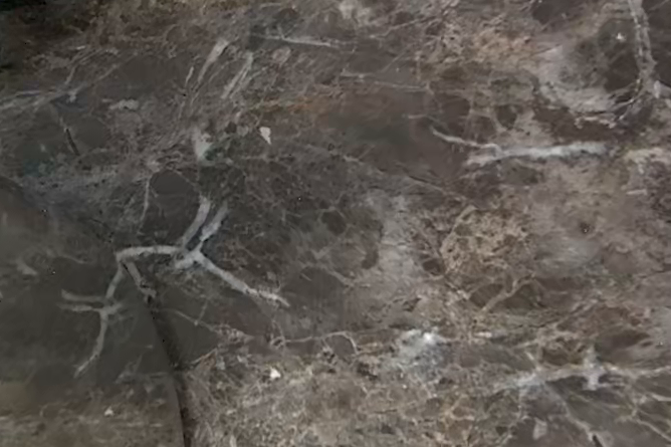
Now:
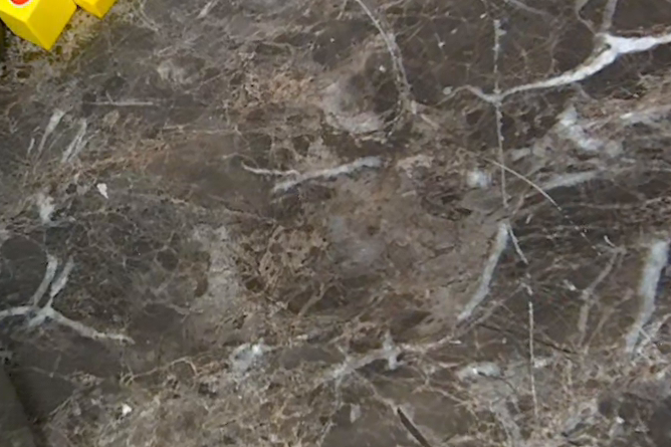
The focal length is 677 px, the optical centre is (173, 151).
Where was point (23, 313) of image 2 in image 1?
[170, 253]
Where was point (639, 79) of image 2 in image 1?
out of view
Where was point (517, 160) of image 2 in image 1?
out of view
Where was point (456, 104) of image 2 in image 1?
out of view
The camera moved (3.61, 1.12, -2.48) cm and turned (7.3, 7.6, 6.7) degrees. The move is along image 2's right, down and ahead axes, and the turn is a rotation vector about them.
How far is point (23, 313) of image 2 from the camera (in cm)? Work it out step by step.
In image 1: (170, 253)
Lens distortion: small, but non-square pixels can throw off triangulation
Depth by eye ≈ 31.4 cm
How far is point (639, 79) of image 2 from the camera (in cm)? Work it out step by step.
In image 1: out of view, so can't triangulate
Depth by eye ≈ 27.6 cm
